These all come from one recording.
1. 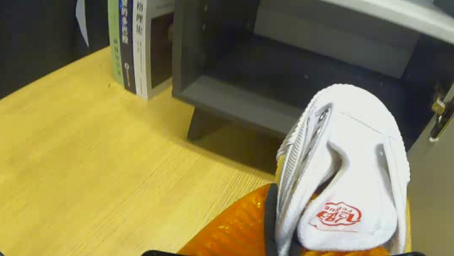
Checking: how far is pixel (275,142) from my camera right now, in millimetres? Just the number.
476

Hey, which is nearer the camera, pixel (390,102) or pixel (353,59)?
pixel (390,102)

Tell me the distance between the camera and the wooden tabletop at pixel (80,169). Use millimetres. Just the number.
409

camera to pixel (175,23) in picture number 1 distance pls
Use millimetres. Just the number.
312

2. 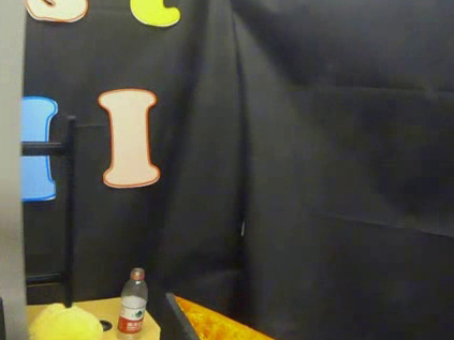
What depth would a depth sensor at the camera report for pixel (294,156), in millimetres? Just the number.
977

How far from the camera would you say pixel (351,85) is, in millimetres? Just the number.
851

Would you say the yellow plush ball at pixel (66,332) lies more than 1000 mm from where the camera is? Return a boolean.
False

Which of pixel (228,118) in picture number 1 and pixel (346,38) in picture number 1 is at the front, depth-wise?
pixel (228,118) in picture number 1

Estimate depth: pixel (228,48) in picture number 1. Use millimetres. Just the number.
469

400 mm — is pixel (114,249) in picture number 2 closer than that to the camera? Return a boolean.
False

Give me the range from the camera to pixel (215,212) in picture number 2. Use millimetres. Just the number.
1079

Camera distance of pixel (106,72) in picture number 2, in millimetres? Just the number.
885

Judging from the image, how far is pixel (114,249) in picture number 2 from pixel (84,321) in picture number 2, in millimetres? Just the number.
334

